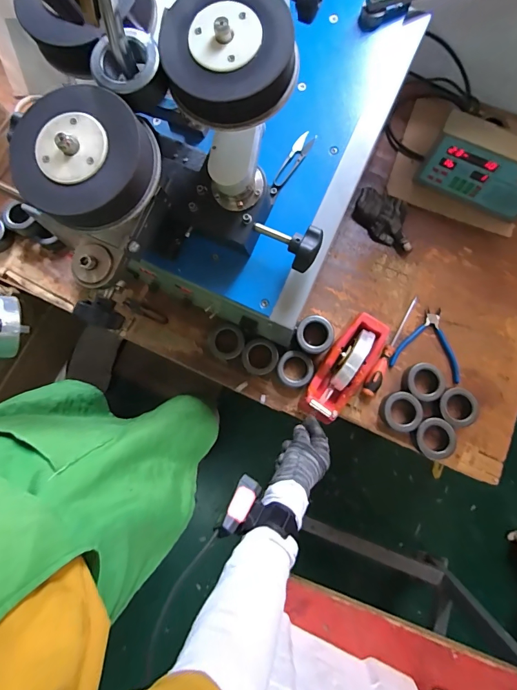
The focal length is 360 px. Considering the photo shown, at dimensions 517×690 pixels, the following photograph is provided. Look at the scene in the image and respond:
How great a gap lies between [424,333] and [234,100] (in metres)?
0.554

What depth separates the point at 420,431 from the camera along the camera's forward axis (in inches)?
25.76

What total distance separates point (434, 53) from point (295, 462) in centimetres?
82.5

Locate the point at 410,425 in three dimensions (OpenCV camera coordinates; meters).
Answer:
(0.271, 0.135, 0.650)

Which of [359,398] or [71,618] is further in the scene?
[359,398]

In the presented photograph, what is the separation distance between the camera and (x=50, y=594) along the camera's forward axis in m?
0.271

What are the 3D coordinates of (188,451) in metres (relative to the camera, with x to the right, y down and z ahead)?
(-0.118, 0.175, 0.650)

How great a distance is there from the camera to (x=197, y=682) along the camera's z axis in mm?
299

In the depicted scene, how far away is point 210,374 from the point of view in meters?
0.719

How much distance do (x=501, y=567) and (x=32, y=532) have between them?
4.771 feet

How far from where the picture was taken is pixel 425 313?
0.700 meters

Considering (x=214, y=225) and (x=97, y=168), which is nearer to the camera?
(x=97, y=168)

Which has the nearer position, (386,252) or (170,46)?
(170,46)

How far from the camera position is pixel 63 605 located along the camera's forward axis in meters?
0.273

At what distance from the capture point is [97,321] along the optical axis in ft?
1.624

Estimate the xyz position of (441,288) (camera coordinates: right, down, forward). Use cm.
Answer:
(37.2, -12.0, 70.9)

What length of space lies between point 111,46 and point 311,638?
82.1 cm

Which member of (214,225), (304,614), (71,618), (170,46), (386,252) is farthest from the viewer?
(386,252)

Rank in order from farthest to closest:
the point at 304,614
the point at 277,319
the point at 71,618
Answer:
the point at 304,614
the point at 277,319
the point at 71,618

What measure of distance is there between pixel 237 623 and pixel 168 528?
0.486 feet

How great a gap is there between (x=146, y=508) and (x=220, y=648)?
0.519 ft

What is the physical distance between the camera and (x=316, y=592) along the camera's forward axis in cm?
62.9

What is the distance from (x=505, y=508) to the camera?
125.1 cm
